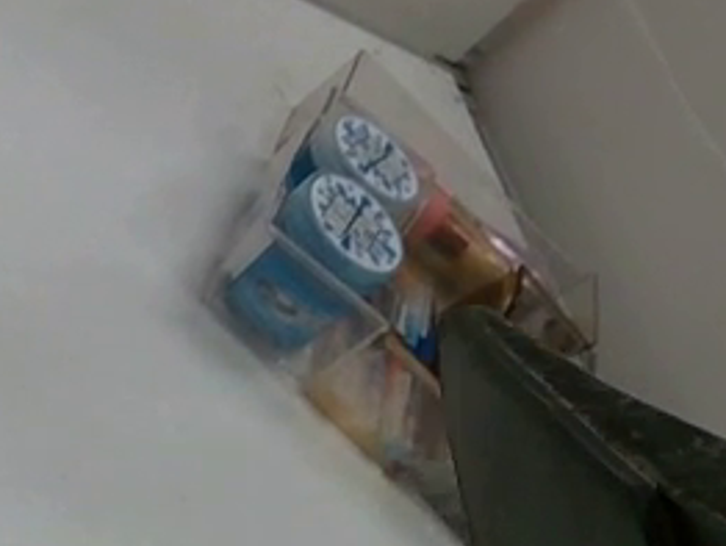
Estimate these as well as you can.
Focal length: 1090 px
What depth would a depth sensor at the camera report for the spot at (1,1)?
54.2 cm
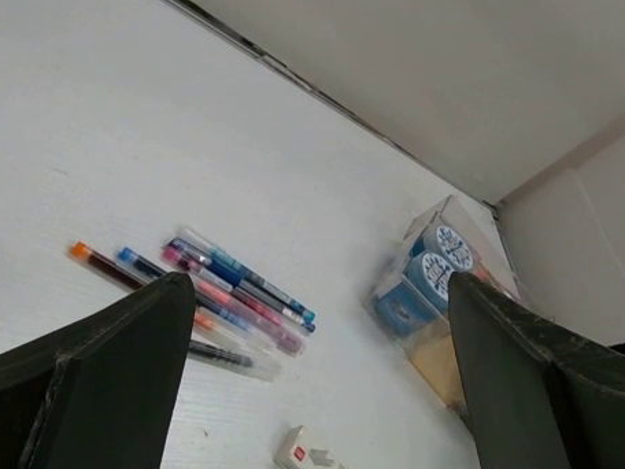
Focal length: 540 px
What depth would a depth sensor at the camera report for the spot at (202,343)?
38.6 cm
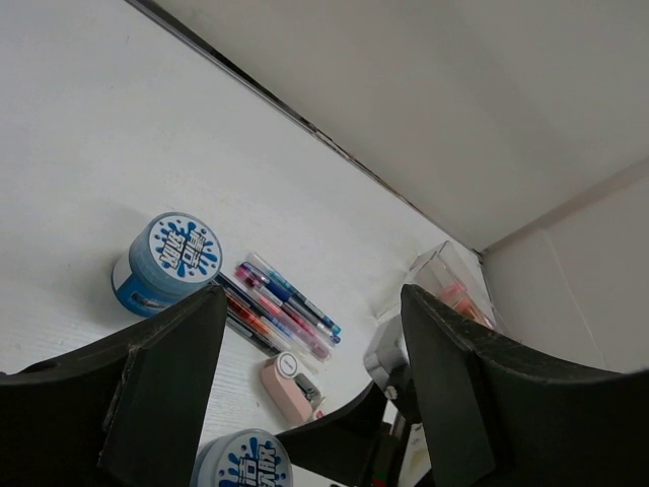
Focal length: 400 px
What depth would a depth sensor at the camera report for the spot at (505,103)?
68.4 cm
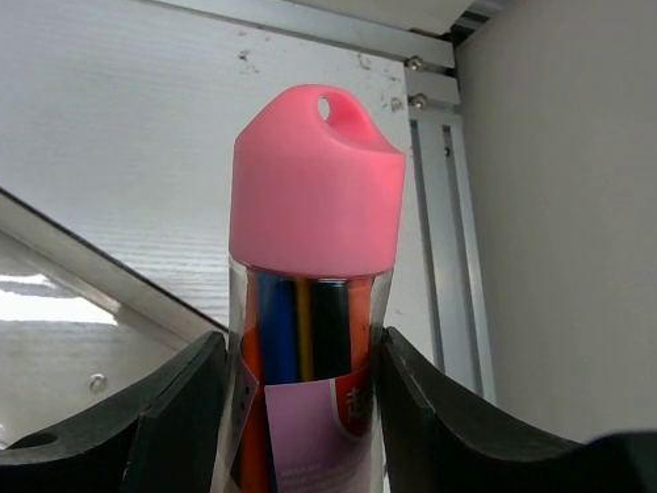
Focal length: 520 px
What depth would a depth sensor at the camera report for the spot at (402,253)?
32.1 cm
